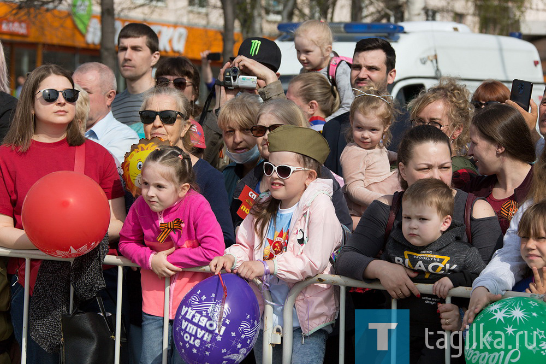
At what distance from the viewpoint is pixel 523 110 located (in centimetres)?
902

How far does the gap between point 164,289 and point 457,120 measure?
105 inches

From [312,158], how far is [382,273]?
106cm

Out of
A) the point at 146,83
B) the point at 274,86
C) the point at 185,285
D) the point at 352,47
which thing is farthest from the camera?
the point at 352,47

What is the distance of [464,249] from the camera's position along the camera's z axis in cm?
595

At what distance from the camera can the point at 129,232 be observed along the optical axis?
23.4 ft

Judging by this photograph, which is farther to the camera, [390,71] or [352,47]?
[352,47]

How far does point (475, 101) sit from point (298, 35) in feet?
5.75

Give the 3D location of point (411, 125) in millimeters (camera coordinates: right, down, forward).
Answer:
(1033, -418, 9070)

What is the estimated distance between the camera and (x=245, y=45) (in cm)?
1032

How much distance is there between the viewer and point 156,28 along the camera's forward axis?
40.3 meters

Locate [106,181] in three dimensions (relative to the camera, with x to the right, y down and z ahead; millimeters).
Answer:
(-1046, -2, 7621)

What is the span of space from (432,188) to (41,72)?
2880mm

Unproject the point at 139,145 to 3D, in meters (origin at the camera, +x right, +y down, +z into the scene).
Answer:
(-0.82, -0.23, 7.43)

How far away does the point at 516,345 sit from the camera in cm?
495

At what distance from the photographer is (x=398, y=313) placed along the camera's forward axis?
6.14 meters

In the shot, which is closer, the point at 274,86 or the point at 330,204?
the point at 330,204

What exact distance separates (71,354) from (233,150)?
2244mm

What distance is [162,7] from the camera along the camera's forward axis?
36.1 meters

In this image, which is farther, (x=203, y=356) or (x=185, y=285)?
(x=185, y=285)

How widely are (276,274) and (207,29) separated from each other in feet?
118

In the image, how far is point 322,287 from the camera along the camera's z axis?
257 inches

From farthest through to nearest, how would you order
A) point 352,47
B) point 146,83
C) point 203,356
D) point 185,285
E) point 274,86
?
point 352,47 → point 146,83 → point 274,86 → point 185,285 → point 203,356
